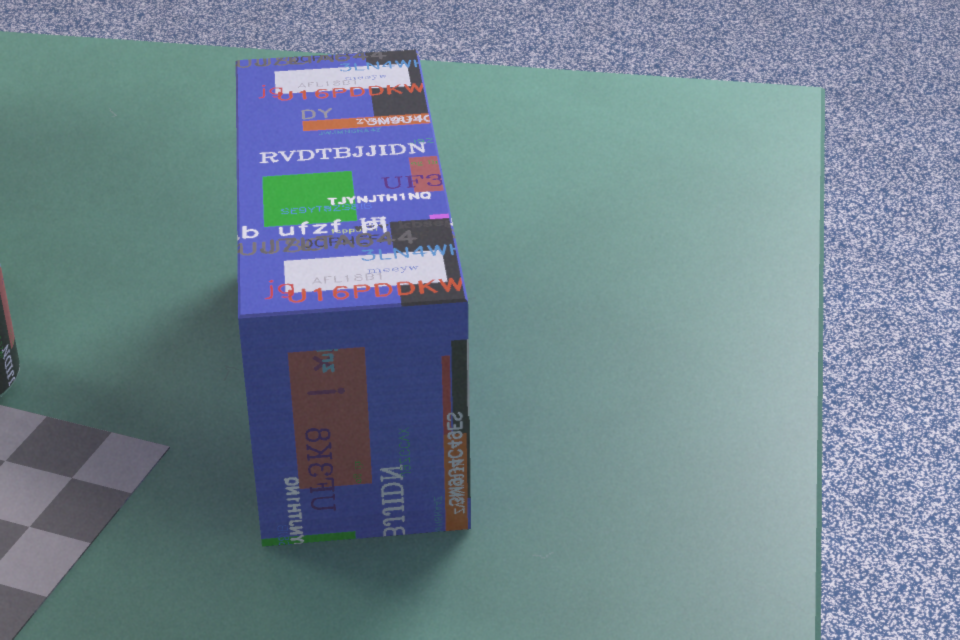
Query: What's the distance to the box seen at x=349, y=301 from the camera position?
Result: about 522 mm
Query: Please verify whether the lens is less than 300 mm from the point at x=329, y=240. (yes/no)
Result: no
Query: What distance is there between the box seen at x=349, y=301 and the point at x=677, y=310?
Result: about 194 mm
Query: Estimate the camera's range to the point at x=416, y=174.
Result: about 583 mm
Query: camera to the point at x=707, y=415 distance pls
Result: about 625 mm
Query: What's the z-distance of the point at x=677, y=310 from the camera?
Result: about 678 mm
Query: Can you measure the point at x=329, y=240 to the point at x=479, y=285?
Result: about 151 mm
